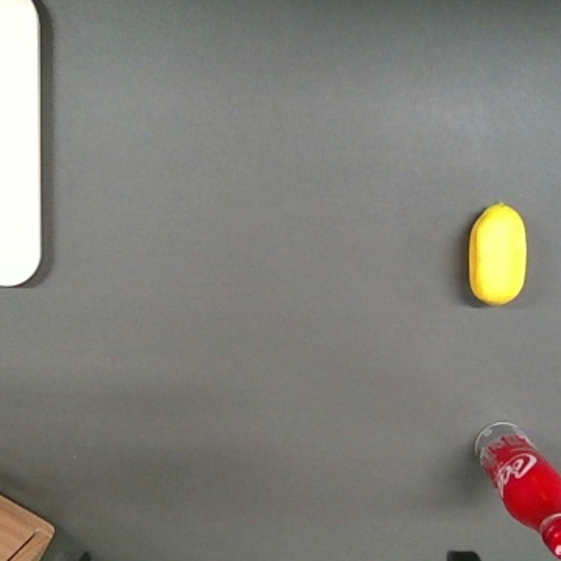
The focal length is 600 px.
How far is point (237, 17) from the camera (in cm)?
51.9
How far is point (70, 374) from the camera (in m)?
0.595
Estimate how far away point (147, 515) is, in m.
0.626
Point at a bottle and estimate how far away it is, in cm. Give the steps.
Position in the image: (533, 490)
Edge pixels: (507, 509), (558, 474)
Apparent size = sqrt((558 - 507)**2 + (509 - 474)**2) = 62 px
Actual size ~ 5.0 cm
Depth = focal length * actual size / apparent size = 600 * 5.0 / 62 = 48.4 cm
